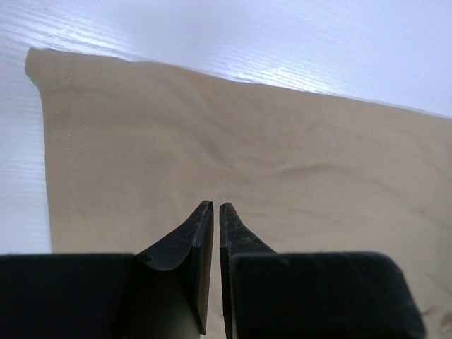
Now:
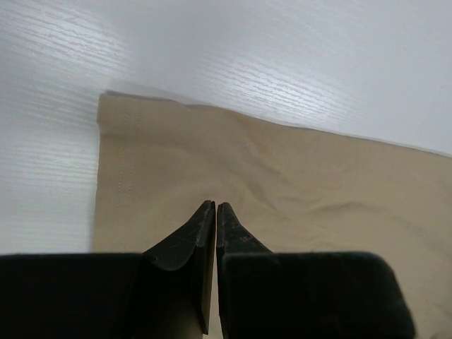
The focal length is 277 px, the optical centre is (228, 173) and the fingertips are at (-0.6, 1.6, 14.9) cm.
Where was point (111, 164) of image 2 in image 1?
[57, 126]
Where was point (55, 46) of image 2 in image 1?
out of view
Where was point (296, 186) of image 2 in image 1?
[257, 147]
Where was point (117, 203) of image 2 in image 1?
[68, 167]
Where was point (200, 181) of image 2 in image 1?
[154, 142]
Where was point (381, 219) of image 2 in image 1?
[355, 183]
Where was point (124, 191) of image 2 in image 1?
[74, 153]
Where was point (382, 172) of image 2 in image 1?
[349, 130]
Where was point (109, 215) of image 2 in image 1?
[61, 179]
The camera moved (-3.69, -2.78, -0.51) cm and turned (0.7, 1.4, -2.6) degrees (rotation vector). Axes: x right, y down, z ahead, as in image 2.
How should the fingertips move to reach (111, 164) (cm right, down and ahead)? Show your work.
Match in image 1: (57, 126)
Lens distortion: small
With the camera's turn undone = (57, 126) rotated by (-0.7, -1.4, 2.6) degrees = (50, 121)
Disparity in x = 50 - 111 = -61 px
Pixels from centre = 50 - 228 = -178 px
Depth = (focal length * move right - pixels from centre * move ahead) / disparity = (277 * (-3.69) - (-178) * (-0.51)) / (-61) = (-1022.13 - 90.78) / (-61) = -1112.91 / (-61) = 18.2 cm
Right of the camera = (x - centre x) * depth / focal length = (111 - 228) * 18.2 / 277 = -7.7 cm
Down from the camera = (y - centre y) * depth / focal length = (164 - 173) * 18.2 / 277 = -0.6 cm
From the fingertips = (right, down, depth) - fingertips = (-7.7, -0.6, 18.2) - (-0.6, 1.6, 14.9) = (-7.1, -2.2, 3.3) cm
Is that point where the fingertips would close? no
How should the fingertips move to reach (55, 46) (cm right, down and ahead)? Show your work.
Match in image 1: out of view, so can't triangulate
Estimated depth ~ 14.6 cm
Right of the camera = (x - centre x) * depth / focal length = (55 - 228) * 14.6 / 277 = -9.1 cm
Down from the camera = (y - centre y) * depth / focal length = (46 - 173) * 14.6 / 277 = -6.7 cm
From the fingertips = (right, down, depth) - fingertips = (-9.1, -6.7, 14.6) - (-0.6, 1.6, 14.9) = (-8.5, -8.3, -0.3) cm
Is that point where the fingertips would close? no
